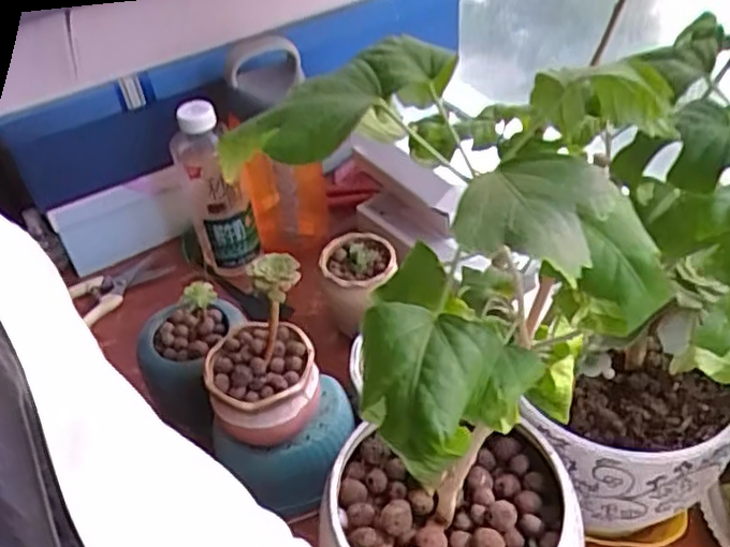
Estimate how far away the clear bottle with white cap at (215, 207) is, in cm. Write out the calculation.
Opposite edges: (186, 101), (246, 292)
Physical size ≈ 23.9 cm
Apparent size = √((246 − 186)² + (292 − 101)²) = 200 px
Focal length ≈ 740 px
Distance from the camera = focal length × physical size / apparent size = 740 × 23.9 / 200 = 88.4 cm
